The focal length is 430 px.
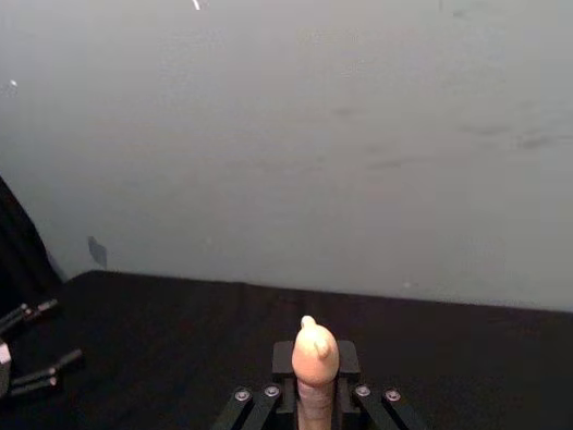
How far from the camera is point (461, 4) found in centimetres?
31.6

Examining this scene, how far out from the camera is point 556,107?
0.317 m

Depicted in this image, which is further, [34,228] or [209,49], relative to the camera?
[34,228]

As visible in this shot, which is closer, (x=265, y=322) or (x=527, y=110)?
(x=527, y=110)

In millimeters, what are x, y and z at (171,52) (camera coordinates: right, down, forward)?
(-130, -184, 487)

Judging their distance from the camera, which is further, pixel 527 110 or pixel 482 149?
pixel 482 149

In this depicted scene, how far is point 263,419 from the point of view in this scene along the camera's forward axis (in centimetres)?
12.2

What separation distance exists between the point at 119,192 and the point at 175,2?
33.9cm

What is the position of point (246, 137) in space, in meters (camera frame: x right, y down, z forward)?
(-0.045, -0.088, 0.493)

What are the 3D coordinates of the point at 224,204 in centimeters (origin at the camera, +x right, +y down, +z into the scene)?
(-8.1, -1.4, 57.0)

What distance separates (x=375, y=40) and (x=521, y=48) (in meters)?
0.113

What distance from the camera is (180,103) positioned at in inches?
20.52

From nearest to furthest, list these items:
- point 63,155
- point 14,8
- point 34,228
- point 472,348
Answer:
point 472,348, point 14,8, point 63,155, point 34,228

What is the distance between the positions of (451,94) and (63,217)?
29.86 inches

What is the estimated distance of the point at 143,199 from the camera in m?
0.666

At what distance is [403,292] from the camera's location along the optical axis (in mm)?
485

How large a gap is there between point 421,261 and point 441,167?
113 millimetres

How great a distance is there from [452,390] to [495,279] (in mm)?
123

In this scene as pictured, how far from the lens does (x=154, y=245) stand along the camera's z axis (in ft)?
2.347

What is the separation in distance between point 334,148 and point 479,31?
6.65 inches

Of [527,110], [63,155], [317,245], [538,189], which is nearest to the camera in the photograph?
[527,110]

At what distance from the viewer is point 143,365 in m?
0.530

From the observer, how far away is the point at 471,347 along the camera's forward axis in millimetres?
384
